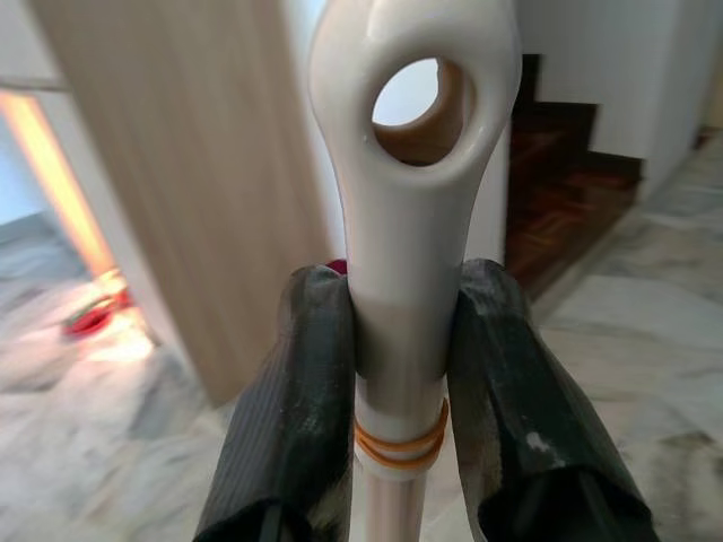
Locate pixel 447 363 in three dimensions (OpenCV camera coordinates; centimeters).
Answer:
(1.7, 1.9, 9.4)

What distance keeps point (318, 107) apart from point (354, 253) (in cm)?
2.5

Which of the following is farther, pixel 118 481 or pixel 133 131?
pixel 118 481

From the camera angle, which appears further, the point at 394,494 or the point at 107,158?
the point at 107,158

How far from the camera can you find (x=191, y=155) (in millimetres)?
913

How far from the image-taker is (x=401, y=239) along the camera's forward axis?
7.2 centimetres

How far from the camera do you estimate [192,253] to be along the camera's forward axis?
3.227ft

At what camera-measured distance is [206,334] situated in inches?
42.63

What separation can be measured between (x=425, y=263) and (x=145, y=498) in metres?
1.138

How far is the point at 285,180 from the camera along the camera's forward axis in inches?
42.29

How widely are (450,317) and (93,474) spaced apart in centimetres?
125.4

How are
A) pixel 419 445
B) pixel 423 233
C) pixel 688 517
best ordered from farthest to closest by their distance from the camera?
pixel 688 517
pixel 419 445
pixel 423 233

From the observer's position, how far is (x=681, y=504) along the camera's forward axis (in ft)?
2.728

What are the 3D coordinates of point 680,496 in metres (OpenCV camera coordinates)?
(0.571, 0.415, 0.841)

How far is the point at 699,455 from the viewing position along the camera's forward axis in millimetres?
890

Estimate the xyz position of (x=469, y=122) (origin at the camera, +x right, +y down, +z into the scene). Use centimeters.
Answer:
(1.5, -2.1, 6.6)

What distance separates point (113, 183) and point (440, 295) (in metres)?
0.925

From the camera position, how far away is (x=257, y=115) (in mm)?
971

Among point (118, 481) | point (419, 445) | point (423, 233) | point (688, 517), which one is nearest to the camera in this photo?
point (423, 233)

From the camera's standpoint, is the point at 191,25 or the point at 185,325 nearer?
the point at 191,25

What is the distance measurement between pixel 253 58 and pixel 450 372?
97.7 centimetres

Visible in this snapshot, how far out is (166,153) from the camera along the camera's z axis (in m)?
0.886
